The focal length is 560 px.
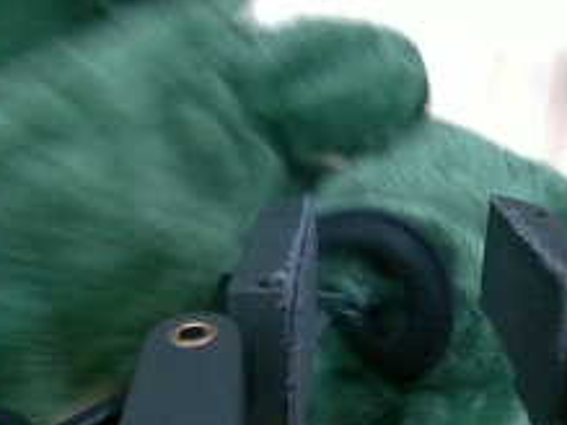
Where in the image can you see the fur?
(63,156)

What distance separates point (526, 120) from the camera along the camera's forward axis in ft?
0.754

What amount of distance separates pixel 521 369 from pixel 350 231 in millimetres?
49

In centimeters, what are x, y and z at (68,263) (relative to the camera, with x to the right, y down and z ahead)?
(-4.7, 1.1, 13.2)

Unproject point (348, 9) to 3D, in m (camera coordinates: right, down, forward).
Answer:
(0.032, -0.099, 0.271)

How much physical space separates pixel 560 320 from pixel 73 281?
101 millimetres

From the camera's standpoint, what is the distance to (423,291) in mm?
110

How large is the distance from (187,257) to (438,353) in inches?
2.25

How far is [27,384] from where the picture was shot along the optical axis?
0.114m

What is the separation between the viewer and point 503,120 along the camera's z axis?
0.229 metres

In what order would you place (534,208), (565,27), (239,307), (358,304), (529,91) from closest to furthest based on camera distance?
(239,307) < (534,208) < (358,304) < (529,91) < (565,27)

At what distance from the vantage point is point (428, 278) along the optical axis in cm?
11.0

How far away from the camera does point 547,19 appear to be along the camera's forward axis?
0.897 ft

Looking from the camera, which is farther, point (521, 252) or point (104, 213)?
point (104, 213)

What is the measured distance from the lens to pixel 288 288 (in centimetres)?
7.4

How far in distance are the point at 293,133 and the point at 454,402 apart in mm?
86

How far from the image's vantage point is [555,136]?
0.737 feet

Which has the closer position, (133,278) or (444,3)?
(133,278)
